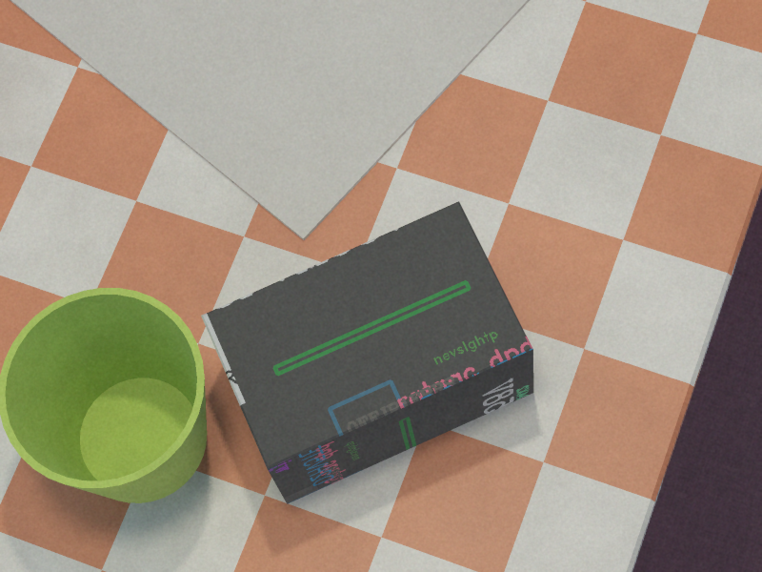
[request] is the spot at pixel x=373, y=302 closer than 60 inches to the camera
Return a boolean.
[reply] True
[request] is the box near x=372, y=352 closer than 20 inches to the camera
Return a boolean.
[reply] False
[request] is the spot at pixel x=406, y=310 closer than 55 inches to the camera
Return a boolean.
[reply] True
